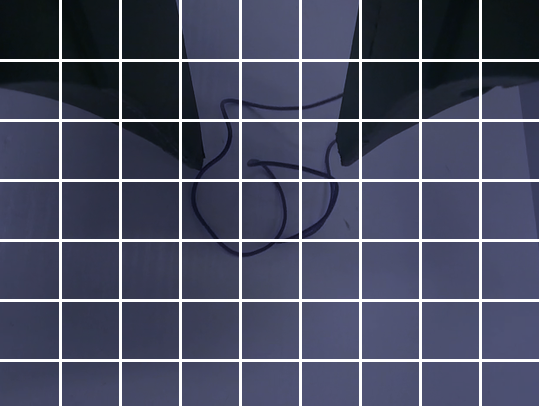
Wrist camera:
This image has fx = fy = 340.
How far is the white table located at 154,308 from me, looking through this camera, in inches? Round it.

5 inches.

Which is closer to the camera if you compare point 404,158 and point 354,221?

Point 354,221.

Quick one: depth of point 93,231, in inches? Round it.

5 inches.

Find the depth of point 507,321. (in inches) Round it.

12 inches.

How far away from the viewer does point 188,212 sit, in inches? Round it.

6 inches.

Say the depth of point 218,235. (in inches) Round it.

6 inches.

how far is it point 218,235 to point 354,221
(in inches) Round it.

4 inches.

